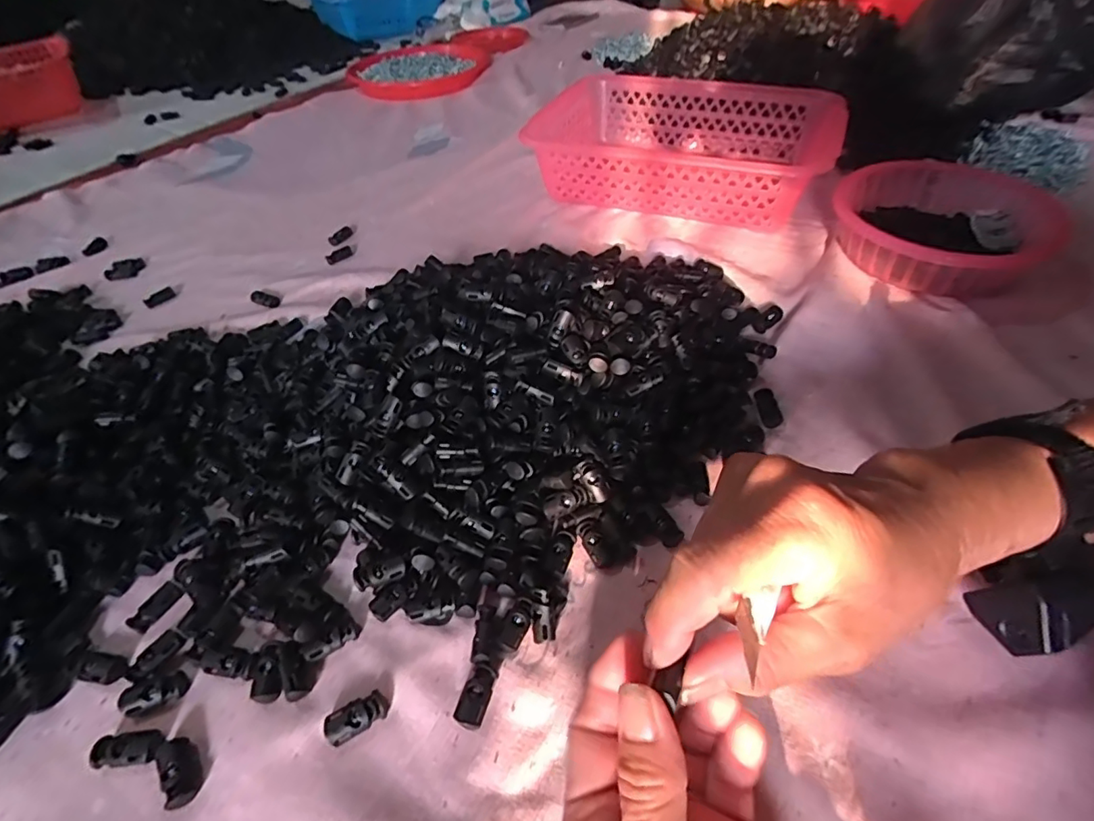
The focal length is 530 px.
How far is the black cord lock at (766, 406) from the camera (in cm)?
36.6
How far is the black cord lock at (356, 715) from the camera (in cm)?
25.1
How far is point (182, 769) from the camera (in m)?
0.24
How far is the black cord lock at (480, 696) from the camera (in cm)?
25.5
